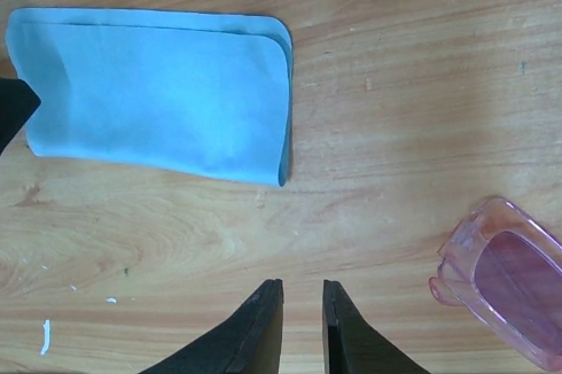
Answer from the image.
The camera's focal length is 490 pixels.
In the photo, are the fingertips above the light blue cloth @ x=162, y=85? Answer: no
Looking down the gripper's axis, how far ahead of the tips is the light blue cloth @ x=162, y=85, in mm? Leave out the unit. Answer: 105
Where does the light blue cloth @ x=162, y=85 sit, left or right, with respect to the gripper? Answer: left
